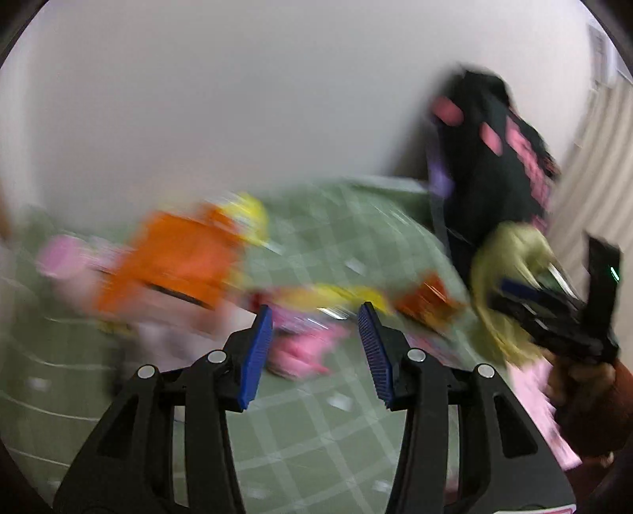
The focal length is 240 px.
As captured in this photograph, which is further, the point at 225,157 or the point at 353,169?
the point at 353,169

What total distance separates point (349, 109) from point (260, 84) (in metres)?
0.118

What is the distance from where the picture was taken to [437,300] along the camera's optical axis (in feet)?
0.885

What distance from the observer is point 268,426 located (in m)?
0.169

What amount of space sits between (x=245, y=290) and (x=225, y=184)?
0.134 meters

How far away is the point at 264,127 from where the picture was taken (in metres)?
0.246

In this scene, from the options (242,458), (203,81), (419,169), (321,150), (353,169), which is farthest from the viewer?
(419,169)

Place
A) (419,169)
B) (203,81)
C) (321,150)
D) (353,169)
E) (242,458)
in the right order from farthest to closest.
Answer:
(419,169) > (353,169) > (321,150) > (203,81) > (242,458)

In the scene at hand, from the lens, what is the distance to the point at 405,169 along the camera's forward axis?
39.2 centimetres

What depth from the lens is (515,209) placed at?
0.350 metres

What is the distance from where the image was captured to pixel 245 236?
0.291m

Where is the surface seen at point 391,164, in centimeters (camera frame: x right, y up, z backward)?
(13.1, 15.0, -36.9)

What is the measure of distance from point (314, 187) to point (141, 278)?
0.234 meters

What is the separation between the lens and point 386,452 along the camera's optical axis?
170 millimetres

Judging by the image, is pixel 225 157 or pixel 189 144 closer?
pixel 189 144

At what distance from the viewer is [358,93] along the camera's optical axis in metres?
0.250

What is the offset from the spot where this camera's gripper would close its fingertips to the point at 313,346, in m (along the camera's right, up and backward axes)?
(0.002, -0.051, -0.085)

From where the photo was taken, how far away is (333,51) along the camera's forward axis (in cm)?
19.6

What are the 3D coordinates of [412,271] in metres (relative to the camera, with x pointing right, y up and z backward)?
(0.138, -0.023, -0.311)

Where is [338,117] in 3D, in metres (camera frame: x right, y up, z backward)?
(0.034, 0.172, -0.269)

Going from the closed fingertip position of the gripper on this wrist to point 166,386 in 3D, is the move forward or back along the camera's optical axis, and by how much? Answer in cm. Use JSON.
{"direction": "back", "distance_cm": 7.1}

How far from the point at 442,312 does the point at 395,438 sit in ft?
0.543

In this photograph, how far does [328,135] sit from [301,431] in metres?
0.331

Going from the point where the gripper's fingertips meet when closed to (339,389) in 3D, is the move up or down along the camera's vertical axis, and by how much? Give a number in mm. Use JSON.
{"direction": "down", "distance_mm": 97}

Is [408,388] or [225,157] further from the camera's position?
[225,157]

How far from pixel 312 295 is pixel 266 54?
0.248 metres

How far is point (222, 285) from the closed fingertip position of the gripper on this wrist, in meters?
0.081
